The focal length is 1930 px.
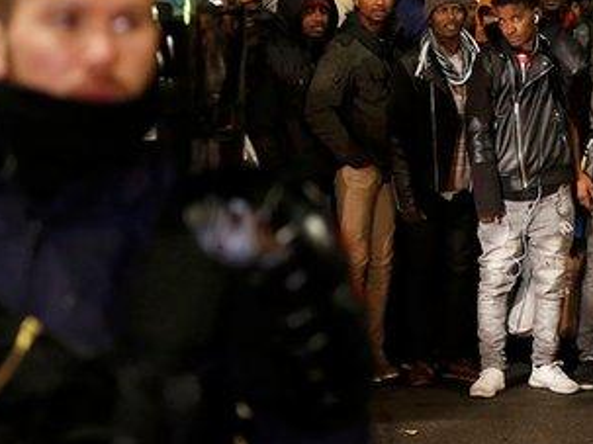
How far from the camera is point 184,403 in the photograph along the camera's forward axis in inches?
99.7

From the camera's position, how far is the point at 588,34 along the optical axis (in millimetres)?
10493

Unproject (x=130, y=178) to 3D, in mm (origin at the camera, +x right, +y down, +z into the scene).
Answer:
(-222, -58, 2614)

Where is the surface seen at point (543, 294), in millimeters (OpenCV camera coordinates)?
(1288, 379, 10033)

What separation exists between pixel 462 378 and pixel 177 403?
311 inches

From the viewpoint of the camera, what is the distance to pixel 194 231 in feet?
8.42

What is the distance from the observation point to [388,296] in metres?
10.5

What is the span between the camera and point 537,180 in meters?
9.92

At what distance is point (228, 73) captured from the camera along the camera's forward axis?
6.29 metres

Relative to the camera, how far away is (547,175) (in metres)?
9.94

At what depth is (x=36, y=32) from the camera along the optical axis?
2.56m

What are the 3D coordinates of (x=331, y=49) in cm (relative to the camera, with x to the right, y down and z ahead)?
(18, -90, 1003)

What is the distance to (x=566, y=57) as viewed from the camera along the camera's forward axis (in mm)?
10476
